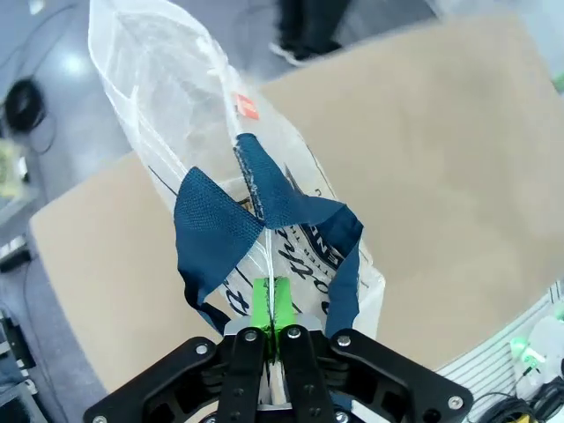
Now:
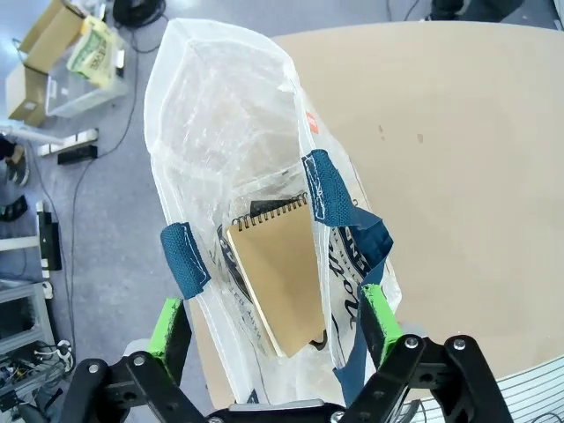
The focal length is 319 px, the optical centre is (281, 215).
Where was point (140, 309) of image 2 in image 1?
hidden
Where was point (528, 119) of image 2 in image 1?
[322, 168]
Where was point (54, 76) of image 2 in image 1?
out of view
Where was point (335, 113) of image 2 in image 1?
[146, 229]
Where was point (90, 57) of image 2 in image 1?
out of view
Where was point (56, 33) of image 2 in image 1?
out of view
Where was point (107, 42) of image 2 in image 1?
[7, 154]
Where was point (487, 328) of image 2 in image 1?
hidden
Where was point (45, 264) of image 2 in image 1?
[21, 364]
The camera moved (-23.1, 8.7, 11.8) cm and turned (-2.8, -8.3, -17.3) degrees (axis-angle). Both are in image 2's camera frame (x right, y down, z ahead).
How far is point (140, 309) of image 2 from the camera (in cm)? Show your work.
In image 1: hidden, so can't triangulate
Estimated depth ≈ 148.6 cm
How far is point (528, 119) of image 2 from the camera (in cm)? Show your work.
In image 1: (322, 168)
Lens distortion: too large to triangulate
Estimated depth ≈ 38.5 cm
